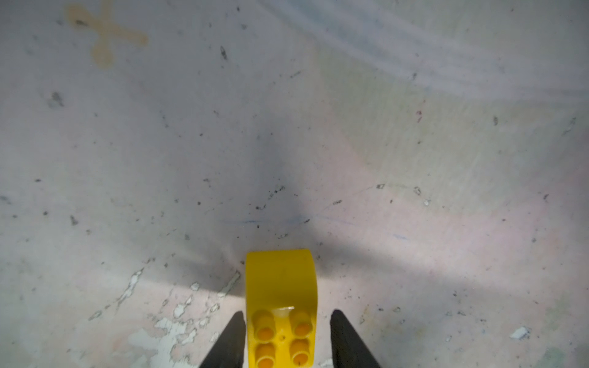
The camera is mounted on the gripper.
Give me the depth of pixel <488, 325>.
=> around 0.143 m
Does pixel <406, 331> or pixel <472, 135> sit farther from the camera?
=> pixel <406, 331>
How far from the camera would you say pixel <507, 121> is?
=> around 0.103 m
How far is pixel <416, 93> from where the picture was taken?
=> around 0.093 m
Pixel <105, 277> to pixel <507, 121>, how far?
=> around 0.205 m
Does the gap between the lens and pixel <156, 178> exceed 0.15 m?
=> nope
